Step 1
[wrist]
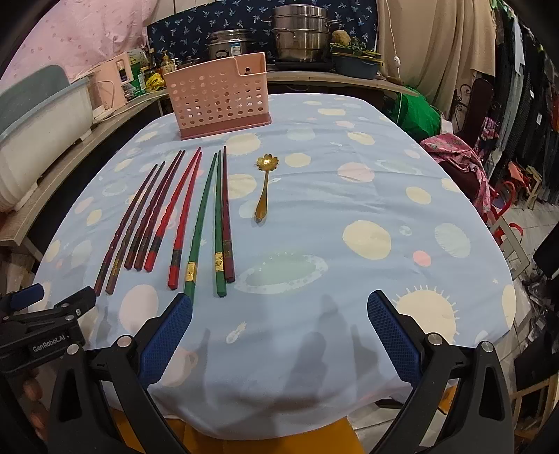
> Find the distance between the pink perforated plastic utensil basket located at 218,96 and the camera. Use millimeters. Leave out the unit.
317
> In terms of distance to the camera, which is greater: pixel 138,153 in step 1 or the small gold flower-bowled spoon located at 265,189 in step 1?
pixel 138,153 in step 1
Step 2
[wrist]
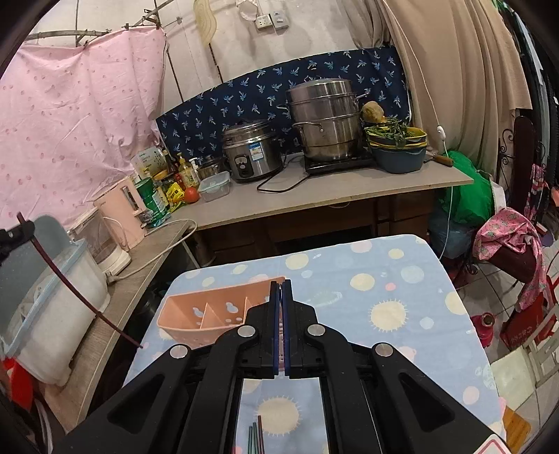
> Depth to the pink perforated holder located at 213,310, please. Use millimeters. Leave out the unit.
296
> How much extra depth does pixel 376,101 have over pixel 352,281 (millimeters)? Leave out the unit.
462
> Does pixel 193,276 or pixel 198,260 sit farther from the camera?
pixel 198,260
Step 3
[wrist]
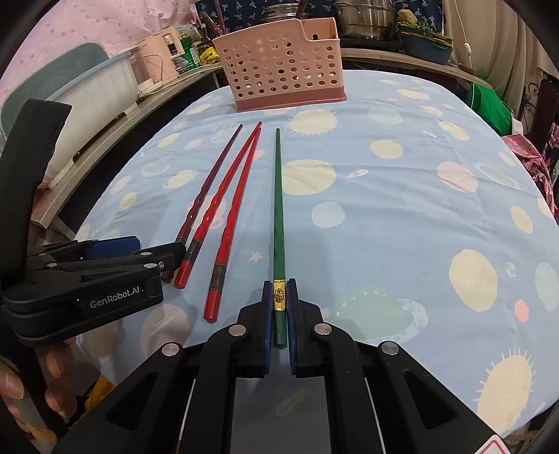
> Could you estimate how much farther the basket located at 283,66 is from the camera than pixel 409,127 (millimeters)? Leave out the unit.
40
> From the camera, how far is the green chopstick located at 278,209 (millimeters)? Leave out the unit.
166
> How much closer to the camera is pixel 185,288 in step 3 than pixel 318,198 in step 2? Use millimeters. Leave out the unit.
527
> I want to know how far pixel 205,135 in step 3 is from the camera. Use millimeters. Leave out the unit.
291
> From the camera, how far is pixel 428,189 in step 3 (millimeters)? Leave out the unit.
150
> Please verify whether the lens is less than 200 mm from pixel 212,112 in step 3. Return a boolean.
false
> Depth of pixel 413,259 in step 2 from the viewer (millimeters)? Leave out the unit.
392
